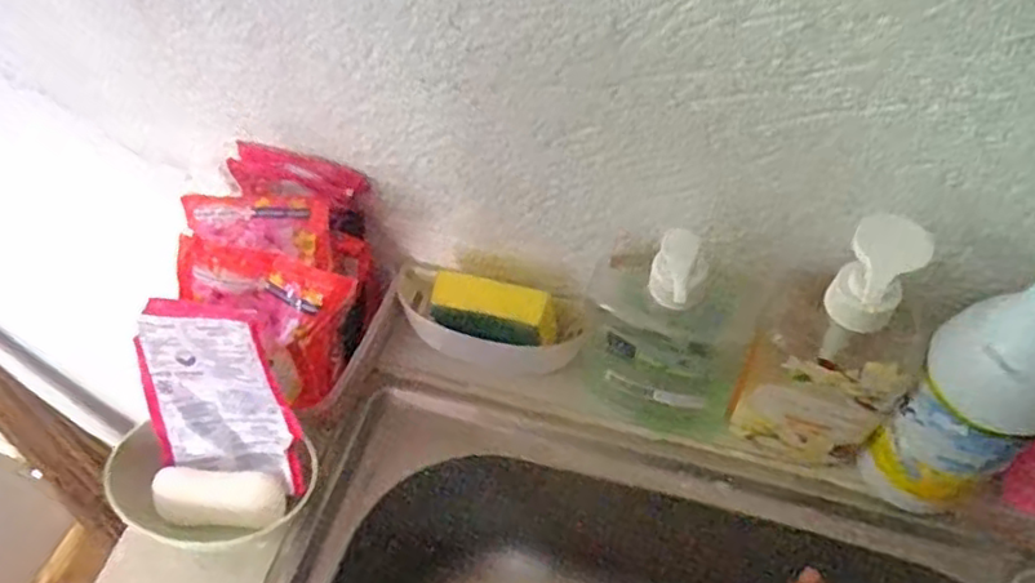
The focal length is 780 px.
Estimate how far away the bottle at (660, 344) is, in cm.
46.9
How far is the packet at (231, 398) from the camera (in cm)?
46.1
